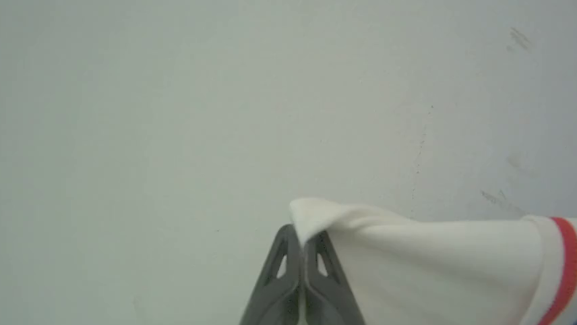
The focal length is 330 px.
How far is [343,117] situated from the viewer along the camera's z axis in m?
0.213

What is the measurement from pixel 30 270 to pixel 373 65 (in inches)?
13.18

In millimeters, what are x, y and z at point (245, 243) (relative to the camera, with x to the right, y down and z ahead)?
(-31, 57, 233)

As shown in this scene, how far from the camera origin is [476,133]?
196 mm

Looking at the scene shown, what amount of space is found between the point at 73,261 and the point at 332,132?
0.246 m

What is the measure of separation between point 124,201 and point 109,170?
0.027m

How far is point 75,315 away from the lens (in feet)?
0.999

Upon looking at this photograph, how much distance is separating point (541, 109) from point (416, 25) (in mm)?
99

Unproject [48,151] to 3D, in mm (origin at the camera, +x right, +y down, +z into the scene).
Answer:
(-202, -9, 290)

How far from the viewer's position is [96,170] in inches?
10.99

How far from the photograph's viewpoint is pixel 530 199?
18.7 cm

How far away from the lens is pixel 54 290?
0.299 m

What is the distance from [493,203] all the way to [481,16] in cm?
13.3

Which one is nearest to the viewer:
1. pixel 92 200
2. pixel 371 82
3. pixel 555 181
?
pixel 555 181

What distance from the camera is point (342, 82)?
0.233 m

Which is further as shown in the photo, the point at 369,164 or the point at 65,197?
the point at 65,197

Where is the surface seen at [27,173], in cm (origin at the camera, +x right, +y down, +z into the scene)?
(-22.0, 1.0, 29.0)

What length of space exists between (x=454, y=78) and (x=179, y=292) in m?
0.265

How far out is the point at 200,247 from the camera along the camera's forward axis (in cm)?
25.8

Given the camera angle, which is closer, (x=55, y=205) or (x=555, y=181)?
(x=555, y=181)

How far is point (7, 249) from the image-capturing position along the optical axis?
291mm

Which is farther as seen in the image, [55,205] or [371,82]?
[55,205]

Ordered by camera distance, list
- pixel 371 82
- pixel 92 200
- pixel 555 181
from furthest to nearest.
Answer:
pixel 92 200, pixel 371 82, pixel 555 181
